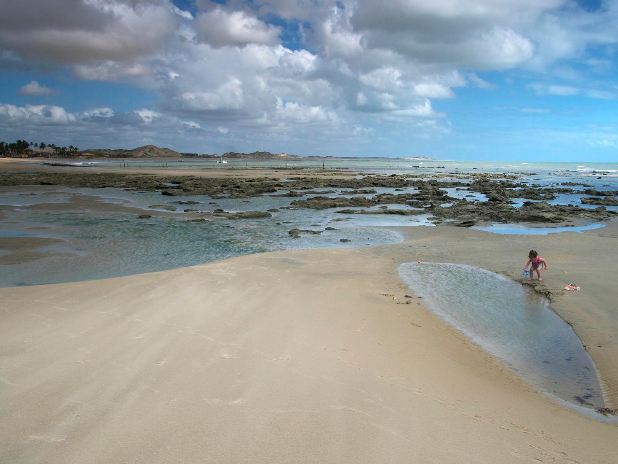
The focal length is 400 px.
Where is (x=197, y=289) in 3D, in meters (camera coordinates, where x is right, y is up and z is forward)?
(-2.08, -1.07, 7.57)

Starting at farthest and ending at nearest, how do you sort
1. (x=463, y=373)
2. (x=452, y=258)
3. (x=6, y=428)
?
(x=452, y=258) → (x=463, y=373) → (x=6, y=428)

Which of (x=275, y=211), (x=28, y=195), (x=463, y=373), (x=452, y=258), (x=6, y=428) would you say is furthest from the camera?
(x=28, y=195)

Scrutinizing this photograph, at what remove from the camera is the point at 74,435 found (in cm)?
318

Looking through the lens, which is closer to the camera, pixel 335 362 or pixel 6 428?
pixel 6 428

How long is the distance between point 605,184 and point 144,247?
54139 millimetres

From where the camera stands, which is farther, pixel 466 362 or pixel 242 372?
pixel 466 362

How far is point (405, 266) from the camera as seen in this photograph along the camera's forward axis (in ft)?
36.1

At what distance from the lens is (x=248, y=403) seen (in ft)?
12.3

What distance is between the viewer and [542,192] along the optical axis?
114 feet

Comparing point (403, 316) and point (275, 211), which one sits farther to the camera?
point (275, 211)

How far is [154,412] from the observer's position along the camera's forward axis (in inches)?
139

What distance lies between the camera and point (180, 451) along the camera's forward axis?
3055mm

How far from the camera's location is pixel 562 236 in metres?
15.1

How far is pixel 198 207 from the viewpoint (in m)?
24.5

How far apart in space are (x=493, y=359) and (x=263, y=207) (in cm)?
2052

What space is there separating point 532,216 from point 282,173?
48.9m

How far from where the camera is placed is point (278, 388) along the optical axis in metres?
4.08

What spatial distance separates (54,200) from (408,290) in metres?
26.0

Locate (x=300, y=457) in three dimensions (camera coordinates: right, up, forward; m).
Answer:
(-0.06, -1.71, 3.03)

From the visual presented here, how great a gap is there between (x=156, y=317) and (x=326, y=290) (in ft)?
11.0

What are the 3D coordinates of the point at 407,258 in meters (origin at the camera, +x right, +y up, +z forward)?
(2.98, -0.80, 11.96)

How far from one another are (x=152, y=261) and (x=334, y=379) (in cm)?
845
